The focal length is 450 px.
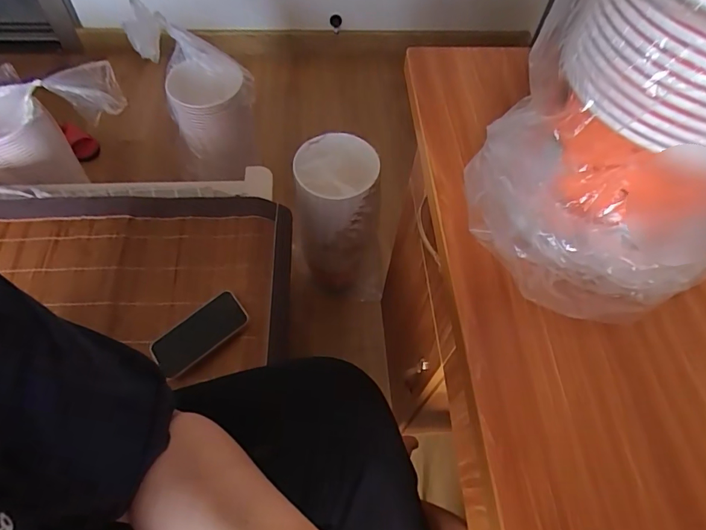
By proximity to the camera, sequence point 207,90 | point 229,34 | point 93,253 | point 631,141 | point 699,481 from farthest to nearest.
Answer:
point 229,34
point 207,90
point 93,253
point 699,481
point 631,141

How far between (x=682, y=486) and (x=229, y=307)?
57.3 cm

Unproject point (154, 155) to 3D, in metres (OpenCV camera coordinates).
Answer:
(-0.556, -0.306, 1.250)

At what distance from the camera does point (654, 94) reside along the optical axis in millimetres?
241

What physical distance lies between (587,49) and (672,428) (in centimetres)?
27.5

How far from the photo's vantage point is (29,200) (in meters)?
0.790

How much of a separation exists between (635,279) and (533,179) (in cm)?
10.7

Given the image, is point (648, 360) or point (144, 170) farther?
point (144, 170)

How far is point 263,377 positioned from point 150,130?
93.6 cm

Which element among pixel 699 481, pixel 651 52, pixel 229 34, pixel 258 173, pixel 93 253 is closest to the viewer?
pixel 651 52

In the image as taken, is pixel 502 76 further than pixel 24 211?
No

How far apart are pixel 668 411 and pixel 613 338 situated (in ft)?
0.212

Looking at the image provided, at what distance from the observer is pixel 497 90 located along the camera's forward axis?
58.7cm

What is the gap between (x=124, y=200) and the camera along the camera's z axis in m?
0.804

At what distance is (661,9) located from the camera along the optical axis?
223 mm

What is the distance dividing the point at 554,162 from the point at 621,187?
0.047 meters

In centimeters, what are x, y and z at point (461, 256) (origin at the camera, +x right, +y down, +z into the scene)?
(9.2, -0.7, 38.1)

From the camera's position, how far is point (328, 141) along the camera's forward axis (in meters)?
0.881

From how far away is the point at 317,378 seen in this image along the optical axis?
488 mm

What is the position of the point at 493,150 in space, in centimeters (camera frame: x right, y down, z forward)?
(11.3, -9.2, 36.0)

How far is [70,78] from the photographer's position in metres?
0.949

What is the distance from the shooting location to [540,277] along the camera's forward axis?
1.178 ft

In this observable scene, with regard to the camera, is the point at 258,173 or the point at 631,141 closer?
the point at 631,141
